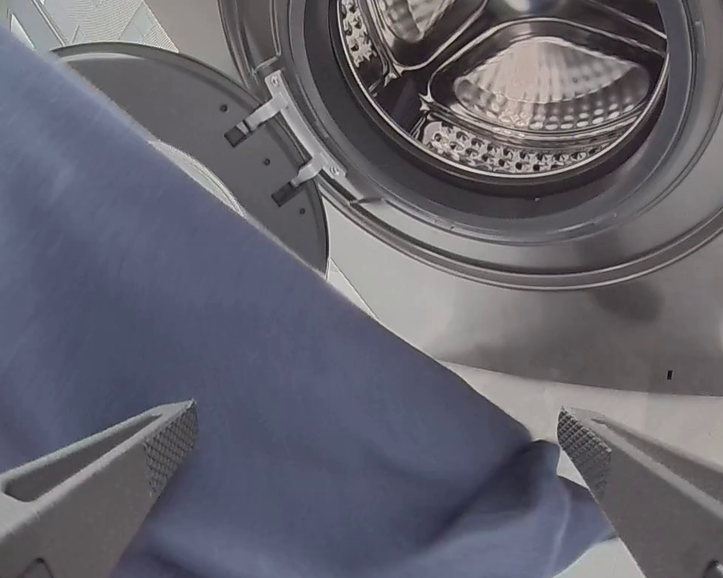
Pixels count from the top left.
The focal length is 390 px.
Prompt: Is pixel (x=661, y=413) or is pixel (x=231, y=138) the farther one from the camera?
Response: pixel (x=661, y=413)

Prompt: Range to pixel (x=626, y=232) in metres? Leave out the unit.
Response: 0.28

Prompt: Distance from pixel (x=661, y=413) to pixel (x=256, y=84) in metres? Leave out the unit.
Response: 0.62

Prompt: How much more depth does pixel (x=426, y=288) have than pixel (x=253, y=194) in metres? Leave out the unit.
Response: 0.12

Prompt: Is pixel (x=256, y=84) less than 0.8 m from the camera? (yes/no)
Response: Yes

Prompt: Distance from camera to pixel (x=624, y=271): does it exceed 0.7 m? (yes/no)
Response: No

